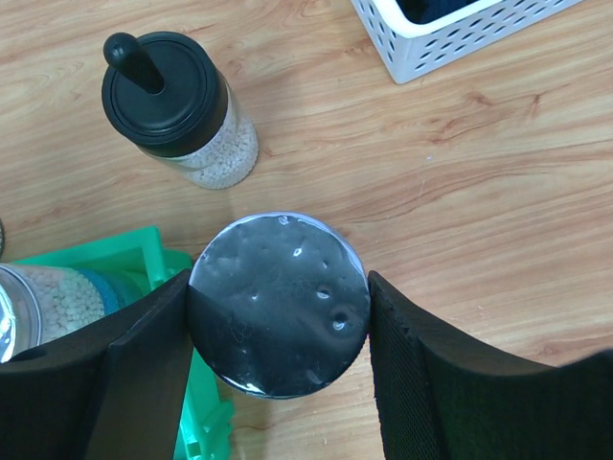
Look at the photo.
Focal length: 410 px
how about the point at x=227, y=442, is it farther than 50 cm from the camera
Write 1 for yes and 0 for no. 0
Give the depth of the point at x=248, y=45 relative to the camera. Use cm. Just the number. 32.4
From this vantage point, how far off is the point at x=455, y=179? Use cm. Just the number. 29.9
